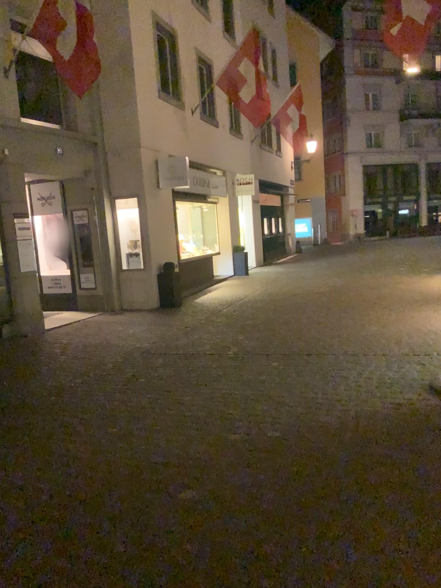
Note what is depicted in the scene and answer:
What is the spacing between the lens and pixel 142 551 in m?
2.35

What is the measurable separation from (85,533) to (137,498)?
36 centimetres

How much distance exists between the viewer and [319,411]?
3738 millimetres

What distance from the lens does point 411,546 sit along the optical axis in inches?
83.8

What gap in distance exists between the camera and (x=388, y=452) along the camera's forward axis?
117 inches

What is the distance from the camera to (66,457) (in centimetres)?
351

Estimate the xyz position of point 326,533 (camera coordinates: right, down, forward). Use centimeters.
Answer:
(50, 115, 230)

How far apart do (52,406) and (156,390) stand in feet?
3.23

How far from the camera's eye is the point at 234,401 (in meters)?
4.19

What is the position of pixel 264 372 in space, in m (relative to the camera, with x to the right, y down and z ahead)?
(0.45, 0.85, 4.89)

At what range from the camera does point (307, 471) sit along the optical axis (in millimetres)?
2877

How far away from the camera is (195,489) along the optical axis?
284cm

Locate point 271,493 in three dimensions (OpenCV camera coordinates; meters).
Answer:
(0.28, 1.14, 2.69)

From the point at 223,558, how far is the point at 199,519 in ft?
1.15

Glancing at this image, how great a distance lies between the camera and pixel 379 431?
10.7 ft
